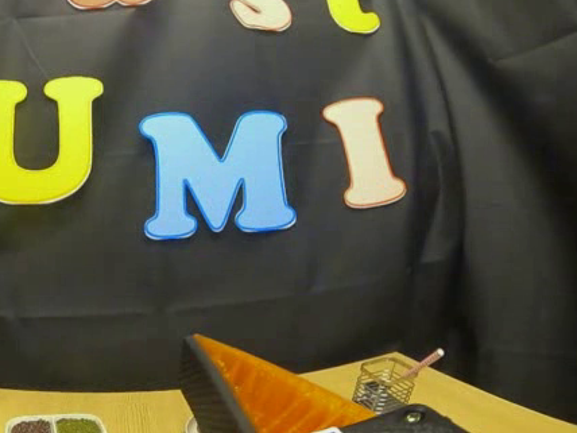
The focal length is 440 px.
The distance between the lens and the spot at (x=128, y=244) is 82.5 centimeters.
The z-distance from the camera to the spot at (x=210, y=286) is 89.5 centimeters.
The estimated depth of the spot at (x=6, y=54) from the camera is 72.7 centimeters.
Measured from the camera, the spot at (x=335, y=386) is 86.7 centimeters away.
